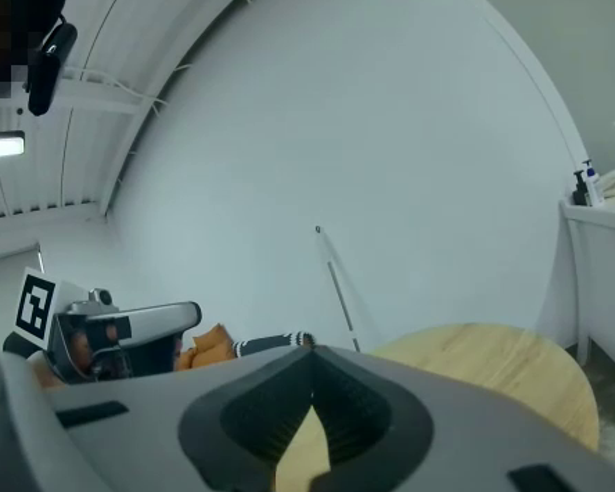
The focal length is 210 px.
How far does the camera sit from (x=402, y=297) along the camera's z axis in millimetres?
869

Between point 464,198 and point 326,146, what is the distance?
24.55 inches

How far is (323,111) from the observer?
854 mm

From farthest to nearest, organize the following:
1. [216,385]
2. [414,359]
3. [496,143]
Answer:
[496,143]
[414,359]
[216,385]

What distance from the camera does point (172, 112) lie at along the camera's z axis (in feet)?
4.379

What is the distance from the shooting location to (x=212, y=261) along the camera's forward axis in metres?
1.372

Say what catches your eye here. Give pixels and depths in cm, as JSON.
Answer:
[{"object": "table", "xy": [500, 359], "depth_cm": 29.2}]

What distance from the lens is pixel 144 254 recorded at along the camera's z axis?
1893 mm

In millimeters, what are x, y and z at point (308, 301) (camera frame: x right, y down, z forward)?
(2, 296, 1095)

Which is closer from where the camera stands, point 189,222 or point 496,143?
point 496,143

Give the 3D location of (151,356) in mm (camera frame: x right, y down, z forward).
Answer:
(-155, 109, 168)

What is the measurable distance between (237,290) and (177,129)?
4.162 feet

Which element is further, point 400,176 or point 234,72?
point 234,72

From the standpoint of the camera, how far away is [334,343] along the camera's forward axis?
42.60 inches

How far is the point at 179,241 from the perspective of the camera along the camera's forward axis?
1517 millimetres

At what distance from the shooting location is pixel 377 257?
0.887 m

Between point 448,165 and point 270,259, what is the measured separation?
96.1 centimetres

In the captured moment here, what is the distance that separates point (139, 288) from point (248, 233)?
2095 millimetres
